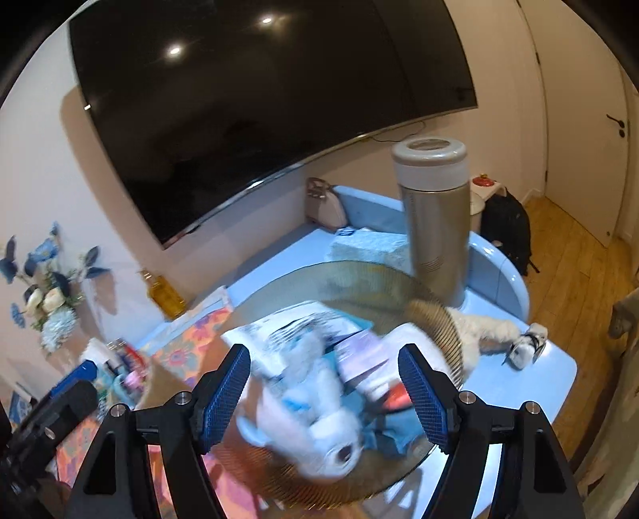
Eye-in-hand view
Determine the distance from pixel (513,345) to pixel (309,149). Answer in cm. 42.5 centimetres
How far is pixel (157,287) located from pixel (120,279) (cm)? 9.5 centimetres
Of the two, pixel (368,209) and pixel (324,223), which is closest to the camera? Pixel (368,209)
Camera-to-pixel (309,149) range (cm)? 38.8 centimetres
